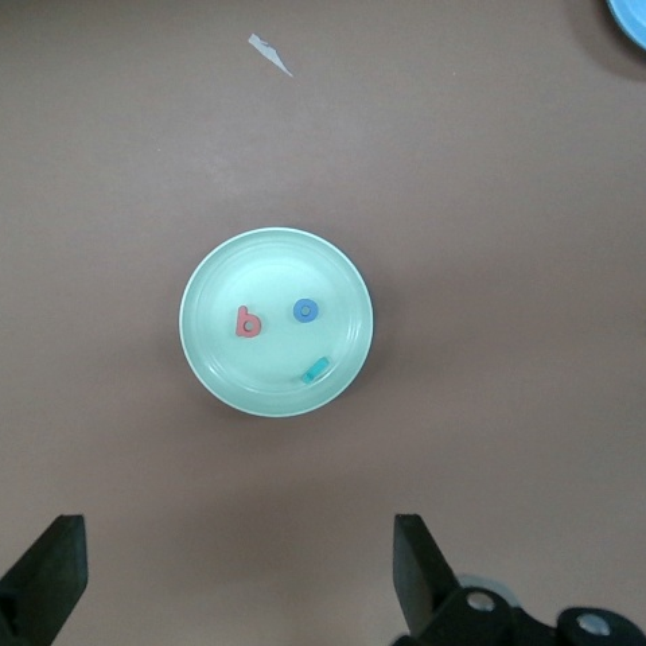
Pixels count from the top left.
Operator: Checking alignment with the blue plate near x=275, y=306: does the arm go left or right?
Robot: Right.
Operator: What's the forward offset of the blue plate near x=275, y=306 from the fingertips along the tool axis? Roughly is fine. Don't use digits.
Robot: Thirty-nine centimetres.
